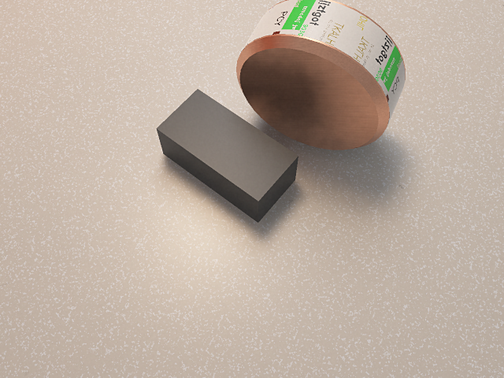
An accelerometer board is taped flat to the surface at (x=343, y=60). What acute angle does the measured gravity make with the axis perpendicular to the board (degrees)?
47 deg.
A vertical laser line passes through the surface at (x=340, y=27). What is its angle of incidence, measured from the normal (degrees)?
7 deg.
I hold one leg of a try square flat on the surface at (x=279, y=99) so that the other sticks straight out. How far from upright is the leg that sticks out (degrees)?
90 deg.
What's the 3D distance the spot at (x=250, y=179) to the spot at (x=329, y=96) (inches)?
2 in.
